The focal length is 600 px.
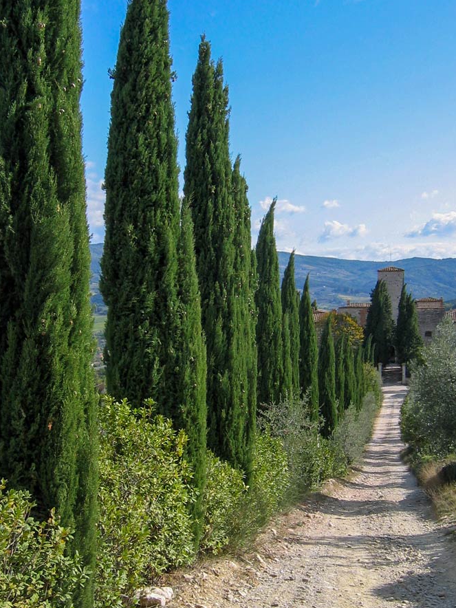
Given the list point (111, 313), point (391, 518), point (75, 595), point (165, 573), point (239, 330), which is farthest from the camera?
point (391, 518)

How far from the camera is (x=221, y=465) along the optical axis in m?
7.79

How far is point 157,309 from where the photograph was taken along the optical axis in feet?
23.2

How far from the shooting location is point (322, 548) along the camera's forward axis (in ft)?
30.5

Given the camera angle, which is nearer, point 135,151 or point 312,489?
point 135,151

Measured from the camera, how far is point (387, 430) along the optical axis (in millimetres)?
38625

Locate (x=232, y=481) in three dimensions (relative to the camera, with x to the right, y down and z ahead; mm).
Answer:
(63, 2358, 7866)

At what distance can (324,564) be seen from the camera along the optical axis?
824 centimetres

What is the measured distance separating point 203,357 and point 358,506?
9078 mm

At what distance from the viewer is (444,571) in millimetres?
7957

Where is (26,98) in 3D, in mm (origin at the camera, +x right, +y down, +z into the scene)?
(-1517, -1543, 4498)

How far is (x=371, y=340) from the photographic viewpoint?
198 ft

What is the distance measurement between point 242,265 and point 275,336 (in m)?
4.64

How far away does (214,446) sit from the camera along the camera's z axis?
8790 mm

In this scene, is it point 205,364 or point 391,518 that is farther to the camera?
point 391,518

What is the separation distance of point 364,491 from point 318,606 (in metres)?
12.1

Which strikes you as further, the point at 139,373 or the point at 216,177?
the point at 216,177

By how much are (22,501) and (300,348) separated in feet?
54.4

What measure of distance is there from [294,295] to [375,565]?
1060 centimetres

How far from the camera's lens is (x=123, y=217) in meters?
7.21

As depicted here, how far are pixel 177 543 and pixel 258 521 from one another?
290cm

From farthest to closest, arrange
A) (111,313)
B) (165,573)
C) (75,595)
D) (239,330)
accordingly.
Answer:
(239,330), (111,313), (165,573), (75,595)

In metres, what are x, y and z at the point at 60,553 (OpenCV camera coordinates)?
(-1.02, 1.52, 3.58)
